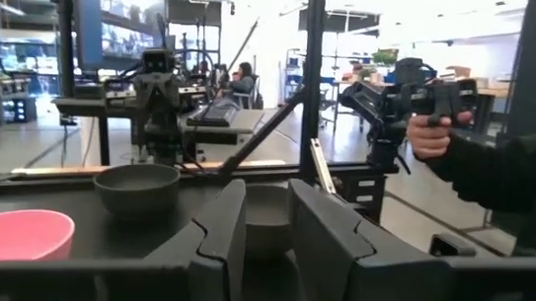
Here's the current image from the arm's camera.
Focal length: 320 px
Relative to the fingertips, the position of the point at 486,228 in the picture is lower.
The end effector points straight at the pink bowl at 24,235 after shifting 0.30m left and 0.21m down.
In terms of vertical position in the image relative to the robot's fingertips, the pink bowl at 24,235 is further down.
